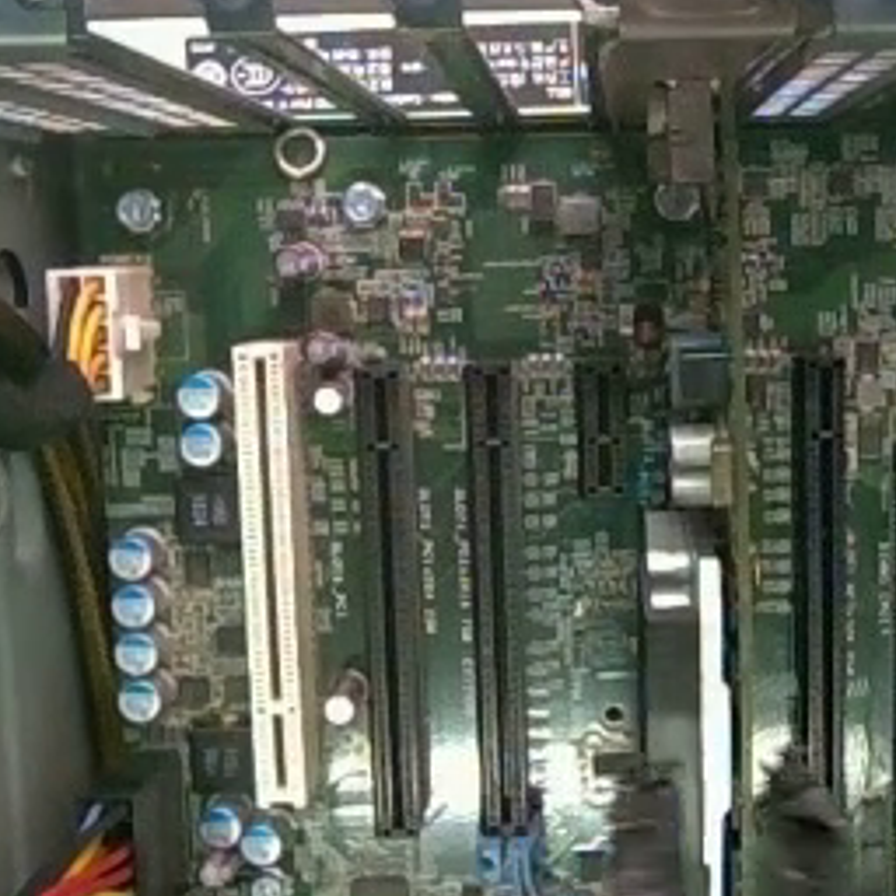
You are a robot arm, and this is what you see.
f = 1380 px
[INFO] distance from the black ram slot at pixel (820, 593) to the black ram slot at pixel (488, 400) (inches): 2.9
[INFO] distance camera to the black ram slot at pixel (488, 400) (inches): 10.1
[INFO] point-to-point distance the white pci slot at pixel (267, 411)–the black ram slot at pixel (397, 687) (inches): 2.3
